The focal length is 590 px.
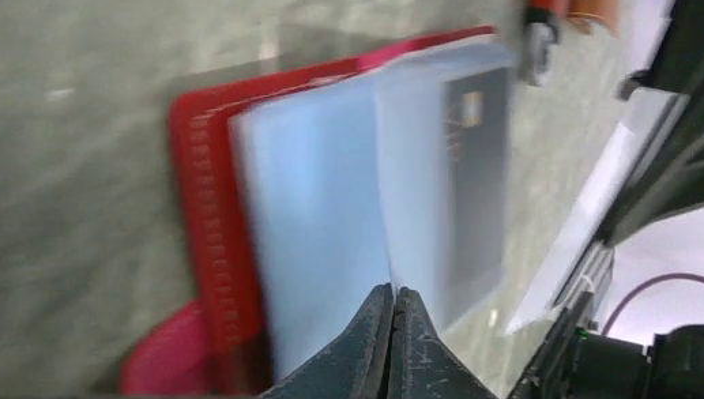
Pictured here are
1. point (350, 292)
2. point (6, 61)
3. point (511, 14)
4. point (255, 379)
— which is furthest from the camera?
point (511, 14)

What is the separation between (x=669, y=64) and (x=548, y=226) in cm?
20.5

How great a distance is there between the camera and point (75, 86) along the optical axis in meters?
0.099

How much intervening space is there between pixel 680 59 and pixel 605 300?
1.968ft

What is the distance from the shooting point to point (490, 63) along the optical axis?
7.80 inches

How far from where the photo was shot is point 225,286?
123mm

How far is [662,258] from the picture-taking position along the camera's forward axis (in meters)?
0.704

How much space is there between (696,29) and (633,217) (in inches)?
2.73

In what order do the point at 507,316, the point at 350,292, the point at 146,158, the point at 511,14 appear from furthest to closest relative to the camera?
the point at 507,316 → the point at 511,14 → the point at 350,292 → the point at 146,158

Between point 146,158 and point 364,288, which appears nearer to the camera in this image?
point 146,158

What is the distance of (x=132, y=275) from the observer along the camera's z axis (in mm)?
112

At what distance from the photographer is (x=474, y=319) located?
282mm

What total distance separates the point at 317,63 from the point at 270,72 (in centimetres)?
1.8

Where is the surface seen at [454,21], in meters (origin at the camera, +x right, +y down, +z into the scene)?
(0.038, -0.065, 0.215)

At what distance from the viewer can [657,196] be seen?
0.198m

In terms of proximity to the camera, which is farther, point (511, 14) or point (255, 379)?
point (511, 14)

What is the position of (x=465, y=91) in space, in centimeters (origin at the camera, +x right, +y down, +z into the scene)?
(3.6, -3.4, 18.5)

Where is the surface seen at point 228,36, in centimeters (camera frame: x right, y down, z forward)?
(-2.4, -3.3, 12.4)

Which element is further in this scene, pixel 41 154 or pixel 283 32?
pixel 283 32

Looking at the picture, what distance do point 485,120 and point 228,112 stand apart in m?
0.108

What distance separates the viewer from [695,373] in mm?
412

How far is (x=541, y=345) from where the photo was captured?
1.412ft
